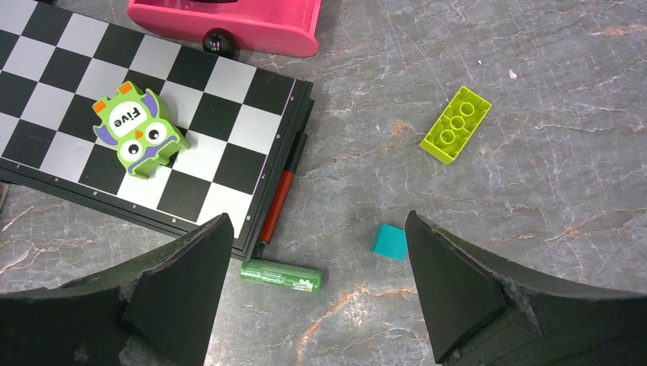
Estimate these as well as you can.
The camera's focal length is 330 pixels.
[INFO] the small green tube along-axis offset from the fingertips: 3.5 cm.
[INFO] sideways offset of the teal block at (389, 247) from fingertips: Right by 5.7 cm.
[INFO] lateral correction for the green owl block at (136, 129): Left.
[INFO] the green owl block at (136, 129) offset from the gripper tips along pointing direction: 11.4 cm.
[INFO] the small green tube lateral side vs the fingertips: Left.
